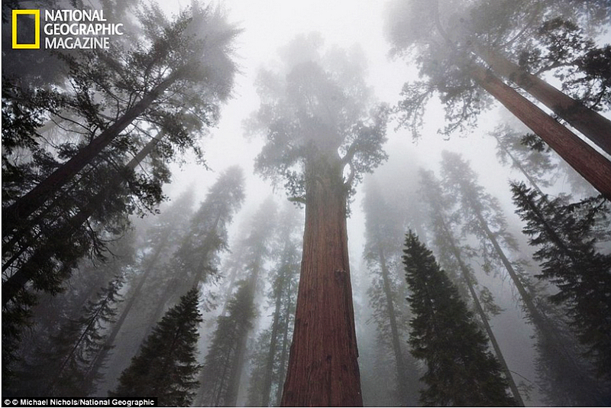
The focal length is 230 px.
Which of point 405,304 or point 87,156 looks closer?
point 87,156

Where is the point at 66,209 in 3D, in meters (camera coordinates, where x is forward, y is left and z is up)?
(5.83, 5.95, -0.14)

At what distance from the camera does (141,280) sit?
18672 mm

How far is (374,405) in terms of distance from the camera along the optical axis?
58.3 ft

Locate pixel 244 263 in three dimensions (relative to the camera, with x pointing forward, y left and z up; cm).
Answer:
(2633, 681, -664)

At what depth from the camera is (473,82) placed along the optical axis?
1047 cm

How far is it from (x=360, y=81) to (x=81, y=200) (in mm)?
16259

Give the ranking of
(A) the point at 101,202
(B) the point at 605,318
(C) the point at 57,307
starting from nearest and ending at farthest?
(A) the point at 101,202 → (B) the point at 605,318 → (C) the point at 57,307

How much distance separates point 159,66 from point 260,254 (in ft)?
55.4

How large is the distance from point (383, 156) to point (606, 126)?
5635mm

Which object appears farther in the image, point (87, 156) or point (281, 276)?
point (281, 276)

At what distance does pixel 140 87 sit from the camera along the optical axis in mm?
6008

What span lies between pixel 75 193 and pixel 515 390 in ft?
63.1

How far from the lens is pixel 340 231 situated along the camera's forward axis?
587cm

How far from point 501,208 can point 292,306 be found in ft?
56.6

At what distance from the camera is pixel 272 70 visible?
18.8 meters

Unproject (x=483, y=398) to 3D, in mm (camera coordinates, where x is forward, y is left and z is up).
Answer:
(6090, -4629, -5045)

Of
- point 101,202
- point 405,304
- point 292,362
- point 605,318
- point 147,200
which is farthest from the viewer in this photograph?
point 405,304

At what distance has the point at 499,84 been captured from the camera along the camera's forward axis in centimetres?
789

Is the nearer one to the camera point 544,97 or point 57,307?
point 544,97

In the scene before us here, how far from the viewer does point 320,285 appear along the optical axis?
15.3ft

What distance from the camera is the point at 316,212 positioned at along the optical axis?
632 cm

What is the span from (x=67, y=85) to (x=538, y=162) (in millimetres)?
29376
